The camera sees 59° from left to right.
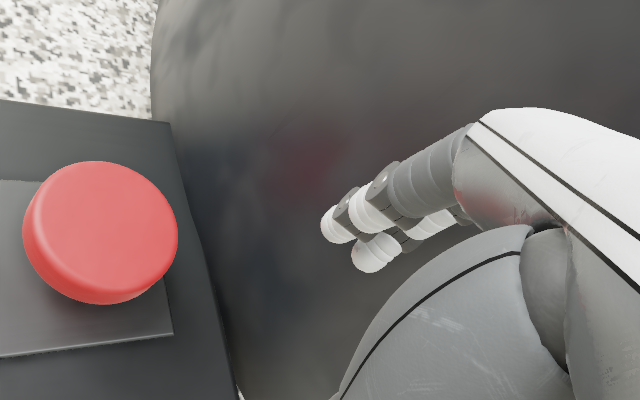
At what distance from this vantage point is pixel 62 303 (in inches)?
10.85

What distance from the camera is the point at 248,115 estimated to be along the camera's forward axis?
0.308 metres

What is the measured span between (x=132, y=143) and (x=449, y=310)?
302mm

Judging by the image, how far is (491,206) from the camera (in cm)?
10.8

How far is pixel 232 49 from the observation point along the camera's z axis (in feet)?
1.058

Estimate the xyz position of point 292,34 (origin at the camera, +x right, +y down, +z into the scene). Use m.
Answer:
(-0.014, -0.082, 0.280)

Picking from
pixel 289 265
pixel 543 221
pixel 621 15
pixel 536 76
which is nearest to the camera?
pixel 543 221

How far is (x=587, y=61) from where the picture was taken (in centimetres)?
18.3

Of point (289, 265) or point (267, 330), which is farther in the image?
point (267, 330)

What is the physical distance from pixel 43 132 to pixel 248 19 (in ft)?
0.427

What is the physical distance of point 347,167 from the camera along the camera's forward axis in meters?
0.258

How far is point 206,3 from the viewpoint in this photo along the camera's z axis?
35.7 centimetres

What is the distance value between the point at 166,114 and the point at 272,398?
19.5 cm

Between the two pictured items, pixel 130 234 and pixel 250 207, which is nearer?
pixel 130 234

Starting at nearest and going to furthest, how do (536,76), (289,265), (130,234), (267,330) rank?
(536,76) → (130,234) → (289,265) → (267,330)

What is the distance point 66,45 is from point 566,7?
32.4 centimetres

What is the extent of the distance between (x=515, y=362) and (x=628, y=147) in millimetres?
39

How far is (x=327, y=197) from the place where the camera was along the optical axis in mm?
269

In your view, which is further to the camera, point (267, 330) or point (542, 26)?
point (267, 330)

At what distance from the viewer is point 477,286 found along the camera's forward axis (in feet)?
0.272

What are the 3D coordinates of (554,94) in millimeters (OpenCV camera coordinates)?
(79, -36, 192)

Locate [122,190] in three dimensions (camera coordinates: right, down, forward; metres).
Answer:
(-0.095, -0.005, 0.273)

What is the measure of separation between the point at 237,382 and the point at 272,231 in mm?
108
